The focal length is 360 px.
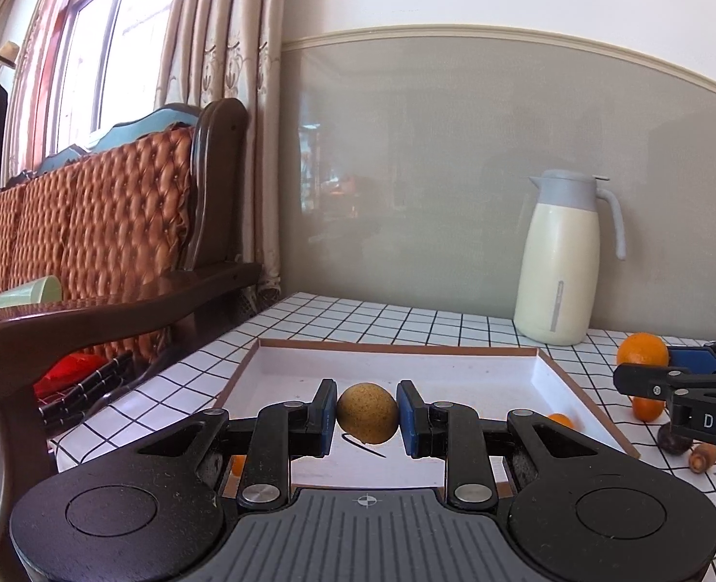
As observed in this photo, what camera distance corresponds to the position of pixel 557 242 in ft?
1.580

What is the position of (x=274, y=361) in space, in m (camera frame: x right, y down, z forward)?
(-0.095, 0.079, 0.397)

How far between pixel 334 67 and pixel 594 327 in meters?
0.748

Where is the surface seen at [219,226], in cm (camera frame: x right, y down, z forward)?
(-26.5, -12.4, 65.5)

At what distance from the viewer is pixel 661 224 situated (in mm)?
516

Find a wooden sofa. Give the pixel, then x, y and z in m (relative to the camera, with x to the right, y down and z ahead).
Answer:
(101, 238), at (-0.576, -0.121, 0.659)

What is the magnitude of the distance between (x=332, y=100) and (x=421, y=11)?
0.281 metres

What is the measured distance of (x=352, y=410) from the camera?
0.127 meters

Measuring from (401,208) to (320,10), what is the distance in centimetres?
51.4

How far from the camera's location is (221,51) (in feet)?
2.084

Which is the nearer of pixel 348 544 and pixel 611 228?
pixel 348 544

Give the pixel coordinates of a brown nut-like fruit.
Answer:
(702, 455)

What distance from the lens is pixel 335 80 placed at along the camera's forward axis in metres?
0.660

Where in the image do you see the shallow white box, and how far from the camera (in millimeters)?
[465,360], 396 millimeters

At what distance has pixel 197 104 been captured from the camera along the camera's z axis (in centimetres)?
67.4

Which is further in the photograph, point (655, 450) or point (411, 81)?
point (411, 81)

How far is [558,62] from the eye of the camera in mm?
512

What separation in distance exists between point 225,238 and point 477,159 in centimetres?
50.5

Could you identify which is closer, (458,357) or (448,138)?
(458,357)

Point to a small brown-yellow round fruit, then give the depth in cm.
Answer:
(367, 413), 12.5 cm

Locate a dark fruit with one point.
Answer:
[673,440]

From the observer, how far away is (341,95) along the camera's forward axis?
66.4cm
